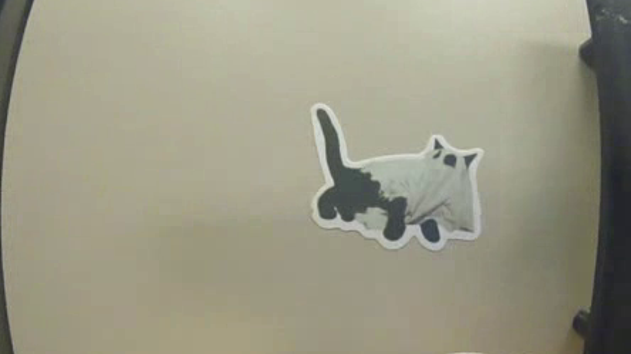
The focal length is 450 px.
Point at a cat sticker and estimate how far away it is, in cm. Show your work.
Pixel: (402, 191)
Edge pixels: (321, 167), (481, 211)
Size in the image = √((481 - 321)² + (211 - 167)²) = 166 px
Actual size ≈ 5.1 cm
Depth = focal length × actual size / size in the image = 450 × 5.1 / 166 = 13.8 cm
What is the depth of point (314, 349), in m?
0.14
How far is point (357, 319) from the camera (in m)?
0.14
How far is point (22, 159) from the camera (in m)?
0.14
